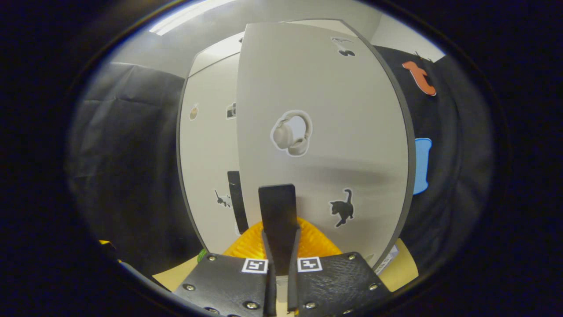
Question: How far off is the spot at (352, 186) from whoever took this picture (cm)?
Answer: 16.7

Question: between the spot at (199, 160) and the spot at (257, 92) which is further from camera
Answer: spot at (199, 160)

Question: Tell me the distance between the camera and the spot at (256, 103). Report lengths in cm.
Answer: 19.4

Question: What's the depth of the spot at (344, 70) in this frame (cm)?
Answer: 14.5

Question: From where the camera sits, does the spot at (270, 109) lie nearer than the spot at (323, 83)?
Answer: No.

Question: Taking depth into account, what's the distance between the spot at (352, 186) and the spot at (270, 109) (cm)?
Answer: 16.3

